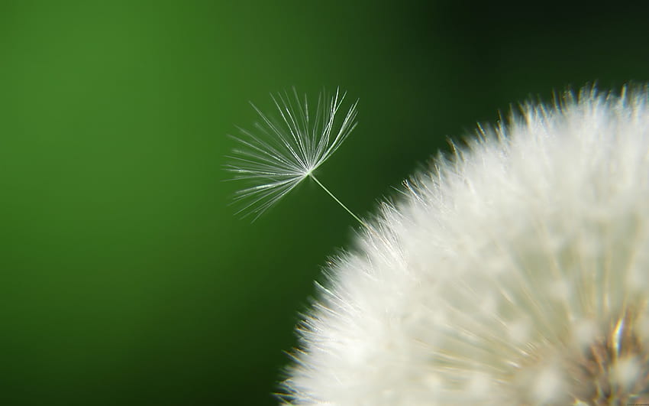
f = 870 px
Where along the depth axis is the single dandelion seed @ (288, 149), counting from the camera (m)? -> 0.060
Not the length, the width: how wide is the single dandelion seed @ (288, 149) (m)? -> 0.012
